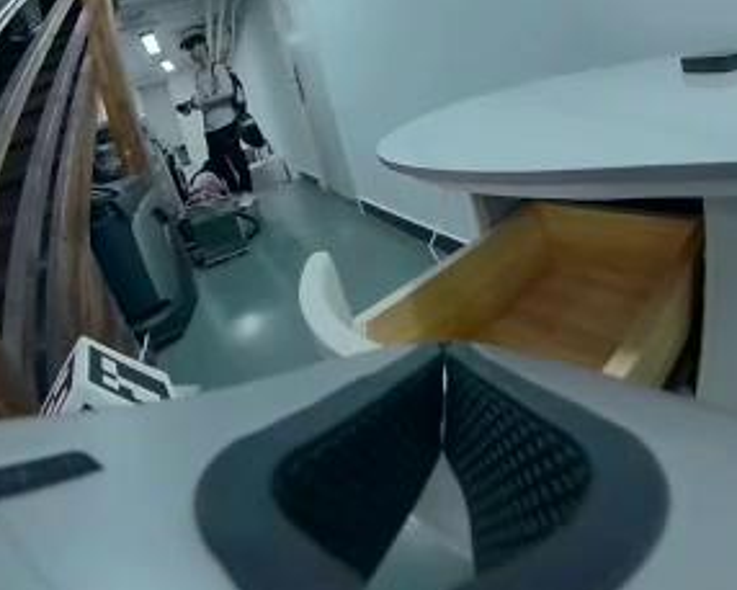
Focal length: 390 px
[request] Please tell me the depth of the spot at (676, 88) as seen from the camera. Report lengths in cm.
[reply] roughly 26.6 centimeters
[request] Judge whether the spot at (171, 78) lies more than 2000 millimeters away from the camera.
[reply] yes
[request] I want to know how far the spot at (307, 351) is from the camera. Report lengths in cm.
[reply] roughly 156.3 centimeters
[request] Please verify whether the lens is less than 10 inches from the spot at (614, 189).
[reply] yes
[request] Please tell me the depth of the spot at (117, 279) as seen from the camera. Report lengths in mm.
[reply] roughly 1613 millimeters
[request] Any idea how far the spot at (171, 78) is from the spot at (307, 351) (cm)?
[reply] roughly 448.4 centimeters
